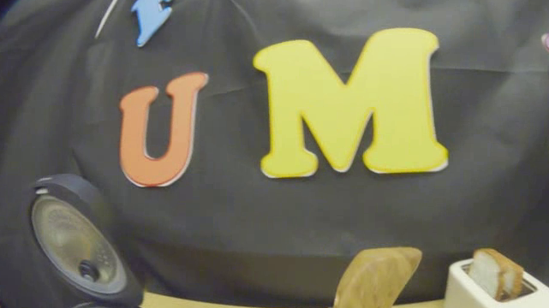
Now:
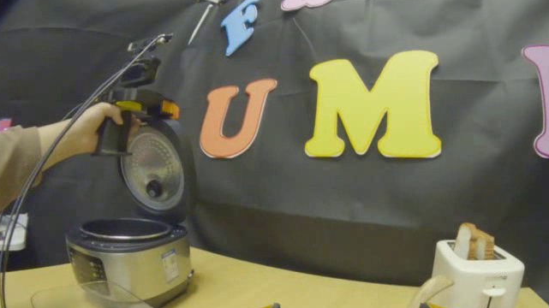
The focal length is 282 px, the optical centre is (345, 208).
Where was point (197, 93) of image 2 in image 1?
[107, 101]
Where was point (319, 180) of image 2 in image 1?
[288, 207]
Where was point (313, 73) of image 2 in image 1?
[258, 60]
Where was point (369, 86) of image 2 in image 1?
[344, 78]
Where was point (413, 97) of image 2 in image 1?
[408, 93]
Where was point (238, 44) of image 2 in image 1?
[152, 31]
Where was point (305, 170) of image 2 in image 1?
[267, 196]
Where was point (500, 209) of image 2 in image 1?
[513, 221]
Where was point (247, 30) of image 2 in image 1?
[164, 11]
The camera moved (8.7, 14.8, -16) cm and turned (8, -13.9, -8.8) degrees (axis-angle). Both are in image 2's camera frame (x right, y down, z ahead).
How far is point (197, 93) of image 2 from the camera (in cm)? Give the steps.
Match in image 1: (107, 101)
Lens distortion: too large to triangulate
Depth ≈ 90.6 cm
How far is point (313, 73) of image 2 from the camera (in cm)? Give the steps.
Match in image 1: (258, 60)
Lens distortion: too large to triangulate
Depth ≈ 70.5 cm
